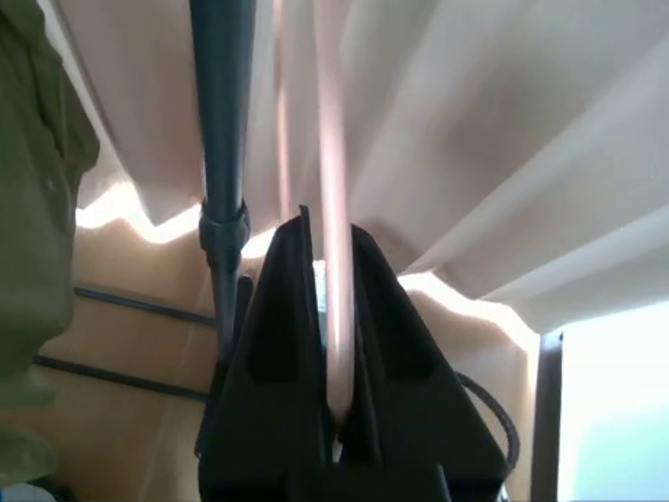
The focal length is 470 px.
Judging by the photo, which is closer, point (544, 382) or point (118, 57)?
point (118, 57)

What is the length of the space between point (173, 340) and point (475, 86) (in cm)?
74.8

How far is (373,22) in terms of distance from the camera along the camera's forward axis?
0.521 m

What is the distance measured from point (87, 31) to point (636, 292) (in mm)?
954

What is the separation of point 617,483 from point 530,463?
0.232m

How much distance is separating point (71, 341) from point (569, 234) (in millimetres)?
961

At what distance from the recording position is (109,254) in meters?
0.969

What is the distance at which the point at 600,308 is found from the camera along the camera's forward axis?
97.0cm

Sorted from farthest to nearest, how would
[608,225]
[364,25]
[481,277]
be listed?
1. [481,277]
2. [608,225]
3. [364,25]

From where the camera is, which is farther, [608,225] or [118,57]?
[608,225]

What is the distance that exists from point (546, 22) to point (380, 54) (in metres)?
0.174

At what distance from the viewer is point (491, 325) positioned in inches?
46.52

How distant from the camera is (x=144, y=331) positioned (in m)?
0.963

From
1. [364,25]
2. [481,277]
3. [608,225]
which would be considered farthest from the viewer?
[481,277]

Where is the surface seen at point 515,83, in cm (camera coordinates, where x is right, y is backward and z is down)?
(22.0, -59.9, -20.5)

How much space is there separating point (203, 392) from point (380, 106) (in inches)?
26.26

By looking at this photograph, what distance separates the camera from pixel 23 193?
0.449m

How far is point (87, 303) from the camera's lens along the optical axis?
94.1cm

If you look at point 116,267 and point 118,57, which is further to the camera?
point 116,267

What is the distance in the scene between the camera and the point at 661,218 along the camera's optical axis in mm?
714

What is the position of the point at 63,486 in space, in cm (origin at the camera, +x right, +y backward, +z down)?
(-51.7, -83.9, 45.1)

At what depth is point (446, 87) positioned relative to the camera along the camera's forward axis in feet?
2.032

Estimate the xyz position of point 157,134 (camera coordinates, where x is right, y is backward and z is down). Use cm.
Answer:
(-28.1, -72.3, -18.6)
